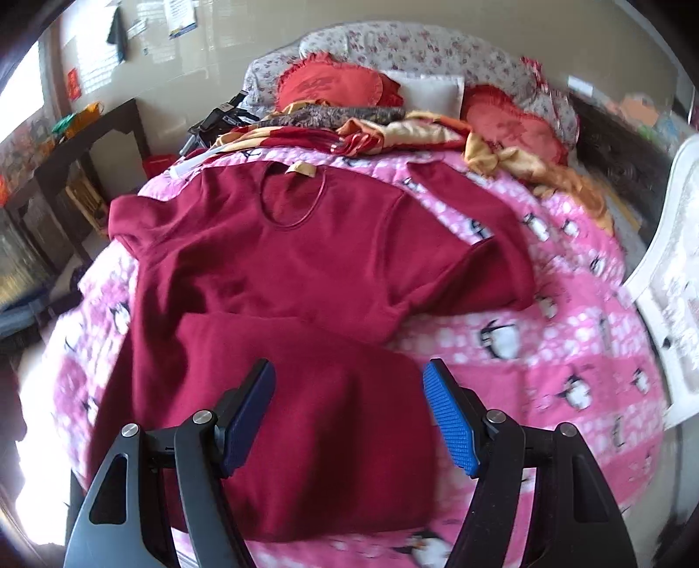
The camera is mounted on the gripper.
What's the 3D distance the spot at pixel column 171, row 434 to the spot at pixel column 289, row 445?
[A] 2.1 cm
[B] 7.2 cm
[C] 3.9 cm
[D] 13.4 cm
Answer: D
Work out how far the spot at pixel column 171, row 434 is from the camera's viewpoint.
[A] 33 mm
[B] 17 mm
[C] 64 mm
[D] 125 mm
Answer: C
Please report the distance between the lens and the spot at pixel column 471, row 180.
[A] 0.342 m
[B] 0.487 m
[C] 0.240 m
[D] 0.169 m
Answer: A
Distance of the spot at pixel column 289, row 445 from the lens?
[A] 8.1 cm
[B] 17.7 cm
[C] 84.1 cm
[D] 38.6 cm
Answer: B
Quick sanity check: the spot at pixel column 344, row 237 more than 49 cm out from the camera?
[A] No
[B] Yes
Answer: A
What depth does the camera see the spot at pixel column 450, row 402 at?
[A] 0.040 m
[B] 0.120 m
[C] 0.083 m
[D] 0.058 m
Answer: C
